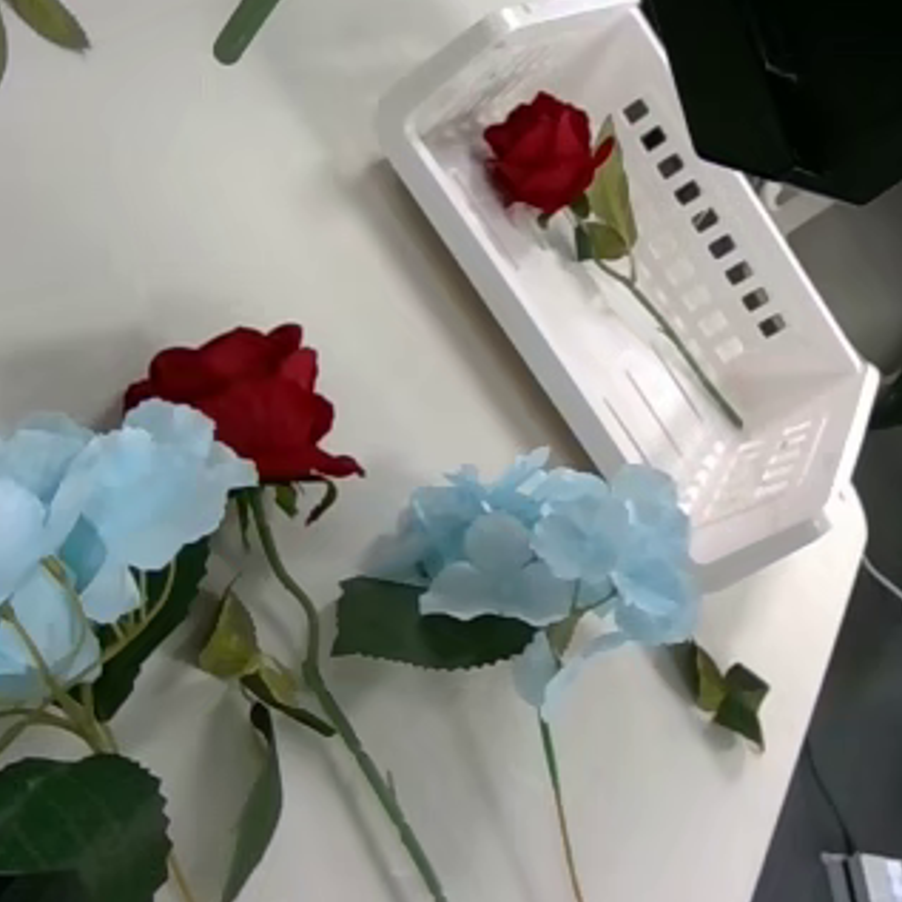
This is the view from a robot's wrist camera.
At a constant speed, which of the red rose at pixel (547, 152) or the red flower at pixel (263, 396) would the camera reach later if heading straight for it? the red rose
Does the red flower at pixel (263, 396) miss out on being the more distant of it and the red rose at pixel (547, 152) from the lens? yes
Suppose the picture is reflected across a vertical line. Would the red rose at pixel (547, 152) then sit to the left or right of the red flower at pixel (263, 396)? left
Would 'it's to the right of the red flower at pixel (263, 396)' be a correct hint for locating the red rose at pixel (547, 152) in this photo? yes
